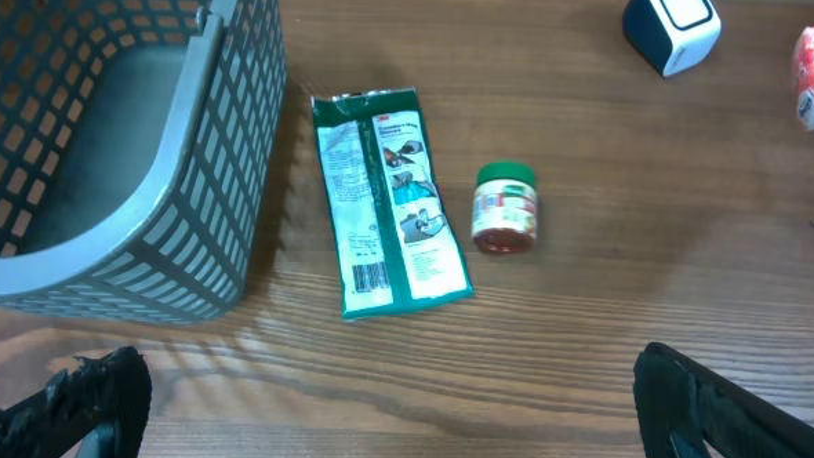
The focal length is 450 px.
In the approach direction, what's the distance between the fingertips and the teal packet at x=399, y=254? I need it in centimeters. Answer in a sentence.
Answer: In the pointing direction, the distance still to close between the jaws and the teal packet at x=399, y=254 is 34.4 cm.
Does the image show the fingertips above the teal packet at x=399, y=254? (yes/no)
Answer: No.
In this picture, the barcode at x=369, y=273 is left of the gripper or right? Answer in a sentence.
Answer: The barcode at x=369, y=273 lies to the gripper's left.
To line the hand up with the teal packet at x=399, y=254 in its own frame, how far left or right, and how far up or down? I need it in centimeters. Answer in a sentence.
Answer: The sideways and vertical offset from the gripper's axis to the teal packet at x=399, y=254 is 0.4 cm left and 18.0 cm down.
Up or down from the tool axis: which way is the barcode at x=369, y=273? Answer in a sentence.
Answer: In gripper coordinates, pointing straight at the barcode at x=369, y=273 requires the gripper to move down.
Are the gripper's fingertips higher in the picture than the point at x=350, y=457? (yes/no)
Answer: Yes.
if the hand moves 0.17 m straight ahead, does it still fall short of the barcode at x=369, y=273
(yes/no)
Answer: yes
